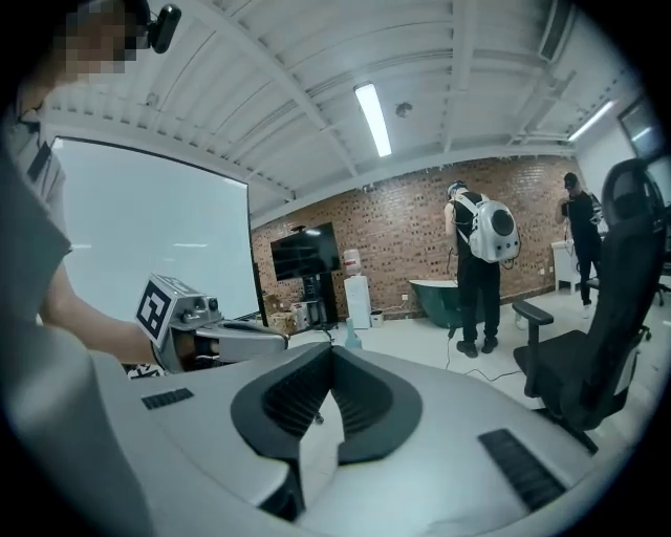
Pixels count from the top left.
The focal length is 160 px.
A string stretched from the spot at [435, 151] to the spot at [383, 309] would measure 2.91 metres.
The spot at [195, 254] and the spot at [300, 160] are 2.38 metres apart.
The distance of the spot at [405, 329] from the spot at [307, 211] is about 2.78 metres.
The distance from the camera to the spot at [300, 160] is 2.31 metres.
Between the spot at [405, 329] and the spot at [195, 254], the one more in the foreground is the spot at [195, 254].
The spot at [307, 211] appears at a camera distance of 3.14 metres.
